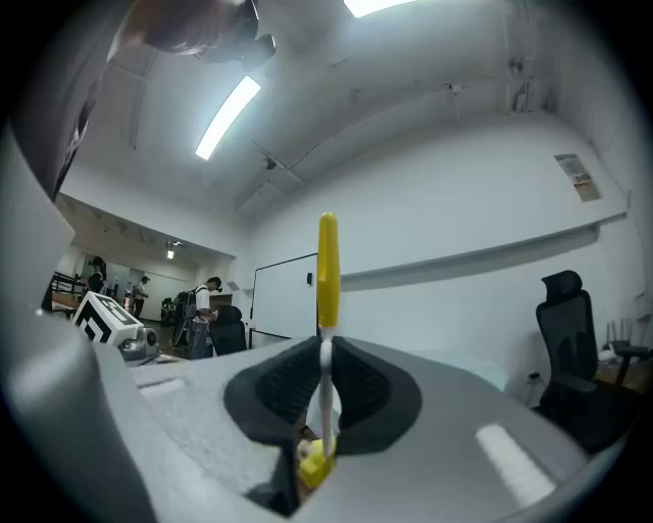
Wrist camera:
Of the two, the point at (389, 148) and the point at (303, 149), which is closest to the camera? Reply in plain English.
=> The closer one is the point at (389, 148).
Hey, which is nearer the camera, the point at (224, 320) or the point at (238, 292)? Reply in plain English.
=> Going with the point at (224, 320).
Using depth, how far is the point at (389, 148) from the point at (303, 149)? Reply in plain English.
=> About 1.35 meters.
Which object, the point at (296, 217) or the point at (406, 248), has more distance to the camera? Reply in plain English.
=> The more distant is the point at (296, 217).
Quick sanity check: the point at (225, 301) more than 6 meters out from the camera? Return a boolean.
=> False
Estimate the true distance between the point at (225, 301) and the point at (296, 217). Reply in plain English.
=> 3.21 meters
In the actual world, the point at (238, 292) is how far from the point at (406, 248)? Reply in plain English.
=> The distance is about 3.33 meters.
